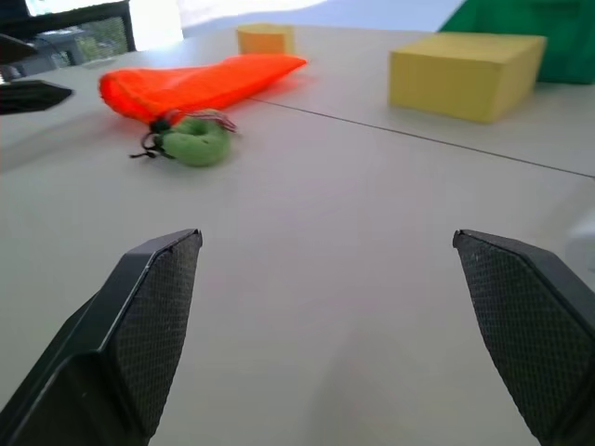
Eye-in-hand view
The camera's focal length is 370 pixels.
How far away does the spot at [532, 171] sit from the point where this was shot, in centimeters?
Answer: approx. 22.7 centimeters
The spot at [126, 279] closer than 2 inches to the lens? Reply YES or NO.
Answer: NO
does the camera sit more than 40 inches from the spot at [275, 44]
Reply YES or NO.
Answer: NO
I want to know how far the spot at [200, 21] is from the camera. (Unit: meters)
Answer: approx. 1.061 meters
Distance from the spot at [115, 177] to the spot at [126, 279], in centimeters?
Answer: approx. 24.7 centimeters
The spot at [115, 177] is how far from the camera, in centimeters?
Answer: approx. 28.5 centimeters
